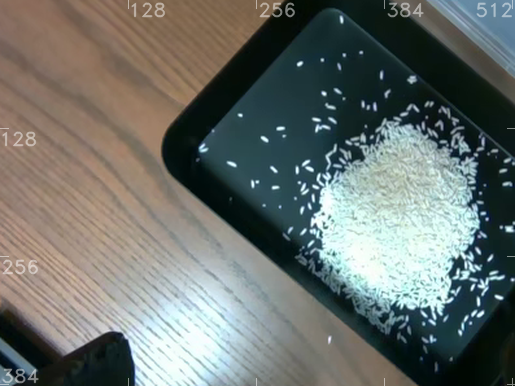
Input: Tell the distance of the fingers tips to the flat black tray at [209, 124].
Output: about 24.3 cm
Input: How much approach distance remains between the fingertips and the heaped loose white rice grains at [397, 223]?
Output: about 20.4 cm
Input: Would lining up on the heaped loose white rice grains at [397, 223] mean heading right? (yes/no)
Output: yes
